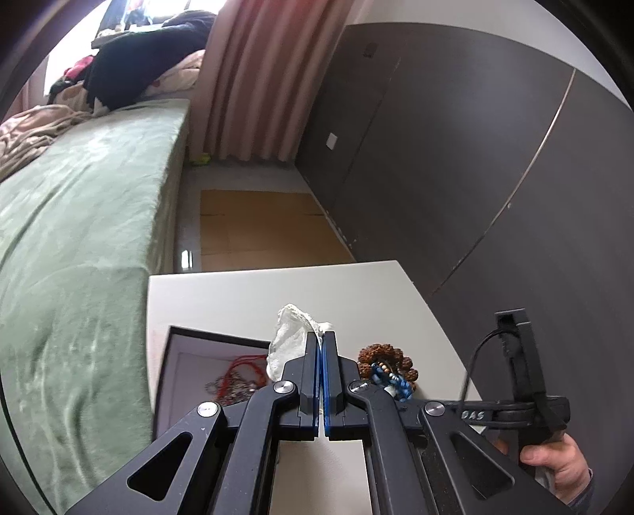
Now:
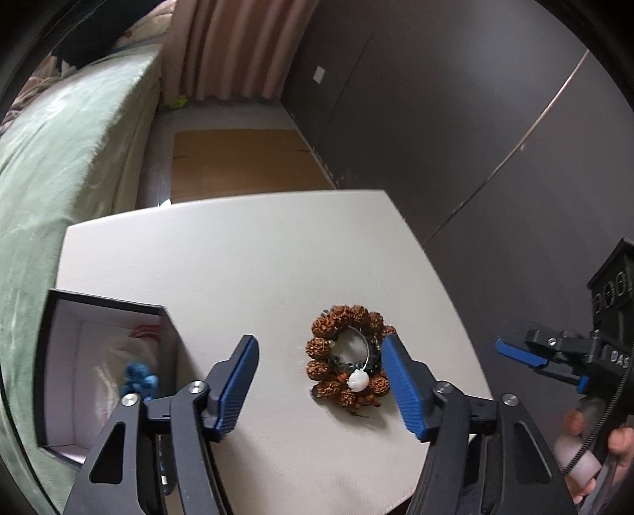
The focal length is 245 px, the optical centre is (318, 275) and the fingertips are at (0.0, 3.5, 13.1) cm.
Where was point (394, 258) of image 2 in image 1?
[407, 312]
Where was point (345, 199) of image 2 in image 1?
[366, 269]
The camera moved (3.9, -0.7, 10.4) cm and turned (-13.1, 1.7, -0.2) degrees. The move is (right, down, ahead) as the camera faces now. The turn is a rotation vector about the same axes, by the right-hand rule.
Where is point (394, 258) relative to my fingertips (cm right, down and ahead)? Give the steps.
Match in image 1: (407, 312)
Lens distortion: small
Without the rotation = (407, 312) rotated by (13.1, -1.7, 0.2) degrees = (398, 256)
Parallax in x = 398 − 394 = 4 px, too small to triangulate
Depth by eye ≈ 28.8 cm
Right of the camera ≈ 9.3 cm
Down from the camera ≈ -2.1 cm
From the fingertips = (right, down, depth) − fingertips = (9.3, -2.1, 28.8) − (0.0, 3.5, 13.1) = (9.3, -5.6, 15.7) cm
Between the fingers? no
